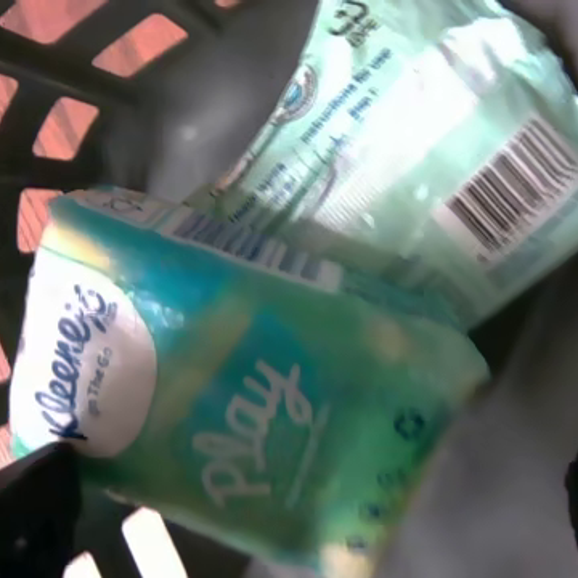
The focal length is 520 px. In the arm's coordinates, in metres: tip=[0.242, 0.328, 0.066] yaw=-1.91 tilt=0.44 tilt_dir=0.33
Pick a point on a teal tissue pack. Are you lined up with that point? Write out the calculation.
Teal tissue pack: at (235, 402)
Spot straight below the gripper: (314, 474)
Offset right in the image ≈ -0.009 m
Offset up in the image ≈ 0.017 m
Image right, in the arm's axes = (cos(yaw), sin(yaw)) = (cos(-1.91), sin(-1.91)) = (-0.333, -0.943)
Image up, in the arm's axes = (-sin(yaw), cos(yaw)) = (0.943, -0.333)
Move = offset right × image right + offset up × image up = -0.009 × (-0.333, -0.943) + 0.017 × (0.943, -0.333) = (0.019, 0.003) m
Goal = tip + move = (0.242, 0.328) + (0.019, 0.003) = (0.261, 0.331) m
Length of the move = √(0.019² + 0.003²) = 0.019 m
Lined up (within 0.02 m)? 0.019 < 0.02, so yes
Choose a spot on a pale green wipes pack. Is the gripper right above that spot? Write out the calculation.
Pale green wipes pack: at (443, 129)
Spot straight below the gripper: (314, 474)
Offset right in the image ≈ 0.020 m
Offset up in the image ≈ 0.063 m
Image right, in the arm's axes = (cos(yaw), sin(yaw)) = (cos(-1.91), sin(-1.91)) = (-0.333, -0.943)
Image up, in the arm's axes = (-sin(yaw), cos(yaw)) = (0.943, -0.333)
Move = offset right × image right + offset up × image up = 0.020 × (-0.333, -0.943) + 0.063 × (0.943, -0.333) = (0.053, -0.040) m
Goal = tip + move = (0.242, 0.328) + (0.053, -0.040) = (0.295, 0.288) m
Length of the move = √(0.053² + (-0.040)²) = 0.066 m
Lined up (within 0.02 m)? 0.066 ≥ 0.02, so no
